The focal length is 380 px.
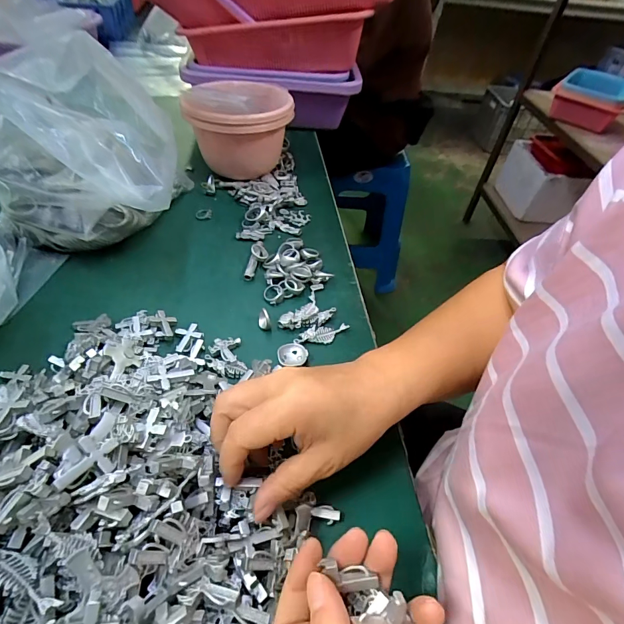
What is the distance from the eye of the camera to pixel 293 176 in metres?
0.561

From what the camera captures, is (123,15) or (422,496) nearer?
(422,496)

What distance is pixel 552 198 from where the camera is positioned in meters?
1.316

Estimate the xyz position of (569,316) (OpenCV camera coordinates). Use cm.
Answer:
(14.1, 0.2, 20.6)

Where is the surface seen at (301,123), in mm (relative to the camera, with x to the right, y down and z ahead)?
(-19, -333, 663)

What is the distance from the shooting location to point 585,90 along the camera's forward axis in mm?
1095

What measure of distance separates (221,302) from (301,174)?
272 mm

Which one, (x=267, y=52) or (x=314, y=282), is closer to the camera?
(x=314, y=282)

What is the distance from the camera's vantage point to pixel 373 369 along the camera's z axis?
0.263 meters

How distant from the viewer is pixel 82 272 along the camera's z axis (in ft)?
1.372

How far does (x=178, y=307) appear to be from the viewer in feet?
1.310

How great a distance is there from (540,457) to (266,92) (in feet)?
1.809

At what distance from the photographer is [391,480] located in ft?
0.948

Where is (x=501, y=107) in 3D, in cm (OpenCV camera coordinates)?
(93.8, -101.4, 186.2)

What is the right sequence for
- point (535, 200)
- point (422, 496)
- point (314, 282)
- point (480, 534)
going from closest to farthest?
1. point (480, 534)
2. point (422, 496)
3. point (314, 282)
4. point (535, 200)

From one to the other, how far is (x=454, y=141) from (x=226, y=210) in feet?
6.108

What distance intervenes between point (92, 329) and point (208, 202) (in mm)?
245

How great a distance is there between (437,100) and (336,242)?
2.049 m

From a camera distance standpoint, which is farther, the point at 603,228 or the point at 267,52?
the point at 267,52

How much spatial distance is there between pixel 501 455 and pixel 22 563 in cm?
25.0

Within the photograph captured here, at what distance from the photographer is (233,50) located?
57.3 cm

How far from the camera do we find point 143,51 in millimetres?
896

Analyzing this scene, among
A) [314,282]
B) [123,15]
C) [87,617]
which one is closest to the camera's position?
[87,617]
